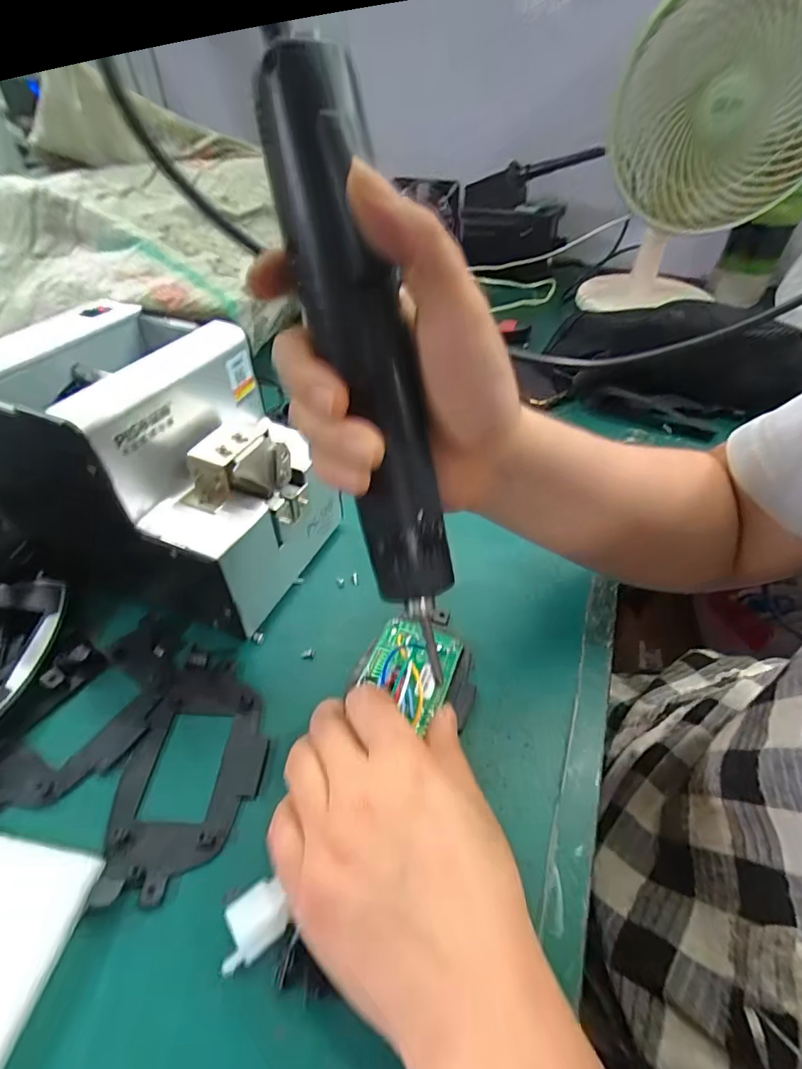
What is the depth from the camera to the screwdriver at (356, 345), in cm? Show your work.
Opposite edges: (294, 36), (438, 685)
Real span across the view ≈ 24.3 cm
Apparent span = √((438 − 294)² + (685 − 36)²) = 665 px
Focal length ≈ 480 px
Distance from the camera = focal length × real span ÷ apparent span = 480 × 24.3 ÷ 665 = 17.5 cm
